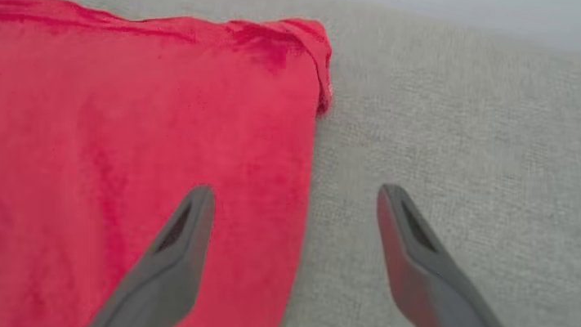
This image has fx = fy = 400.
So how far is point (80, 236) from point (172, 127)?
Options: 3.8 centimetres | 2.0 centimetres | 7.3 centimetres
7.3 centimetres
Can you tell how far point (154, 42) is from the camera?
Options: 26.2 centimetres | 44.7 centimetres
26.2 centimetres
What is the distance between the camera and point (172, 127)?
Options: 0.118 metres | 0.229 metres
0.229 metres
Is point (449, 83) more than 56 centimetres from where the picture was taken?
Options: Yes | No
No
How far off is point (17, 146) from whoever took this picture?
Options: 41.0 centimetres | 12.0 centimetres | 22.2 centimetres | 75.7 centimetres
22.2 centimetres
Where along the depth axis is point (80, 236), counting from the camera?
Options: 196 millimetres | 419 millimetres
196 millimetres
